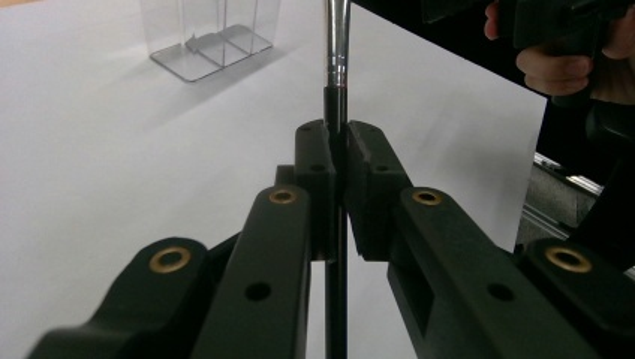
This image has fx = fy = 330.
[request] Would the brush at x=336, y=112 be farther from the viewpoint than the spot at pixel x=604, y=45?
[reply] nope
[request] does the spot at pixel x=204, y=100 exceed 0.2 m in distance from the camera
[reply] yep
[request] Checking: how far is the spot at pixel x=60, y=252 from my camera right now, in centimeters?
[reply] 18.1 cm
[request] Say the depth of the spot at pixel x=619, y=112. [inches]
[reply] 13.1 in
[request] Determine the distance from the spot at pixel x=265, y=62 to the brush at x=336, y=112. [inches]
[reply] 10.8 in
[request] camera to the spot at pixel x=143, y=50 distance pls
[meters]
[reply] 0.317 m
